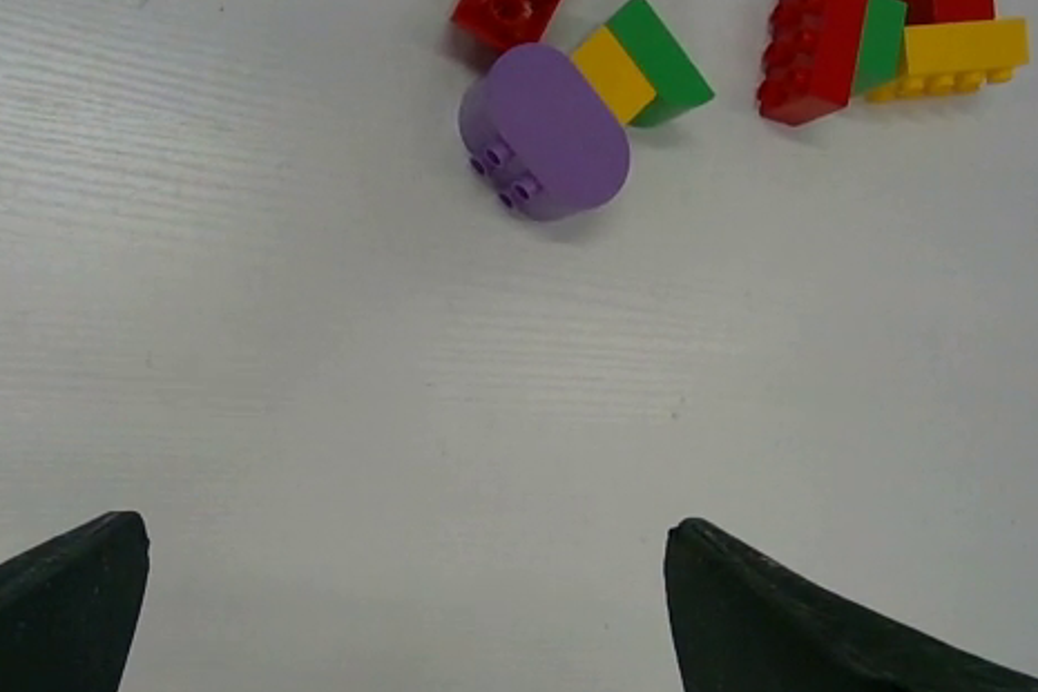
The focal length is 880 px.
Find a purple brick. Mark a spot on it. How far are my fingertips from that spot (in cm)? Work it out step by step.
Where the fingertips would meet: pixel (398, 534), depth: about 14.9 cm
Purple brick: pixel (545, 141), depth: about 30.4 cm
Ahead = object depth - fingertip depth = 30.4 - 14.9 = 15.5 cm
Right of the fingertips: about 4.6 cm
Down from the fingertips: about -11.9 cm
Total distance = sqrt(ahead^2 + right^2 + down^2) = sqrt(15.5^2 + 4.6^2 + (-11.9)^2) = 20.1 cm
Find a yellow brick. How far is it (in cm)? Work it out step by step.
Location: (601, 59)
Edges: (586, 41), (642, 111)
Apparent span = sqrt((642 - 586)^2 + (111 - 41)^2) = 90 px
Actual span: about 3.1 cm
Depth = focal length * actual span / apparent span = 880 * 3.1 / 90 = 30.3 cm
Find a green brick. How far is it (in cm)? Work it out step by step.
Location: (635, 25)
Edges: (610, 18), (678, 115)
Apparent span = sqrt((678 - 610)^2 + (115 - 18)^2) = 118 px
Actual span: about 4.2 cm
Depth = focal length * actual span / apparent span = 880 * 4.2 / 118 = 31.3 cm
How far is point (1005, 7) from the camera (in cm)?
39.4
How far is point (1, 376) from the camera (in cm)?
29.0
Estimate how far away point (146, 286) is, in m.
0.300
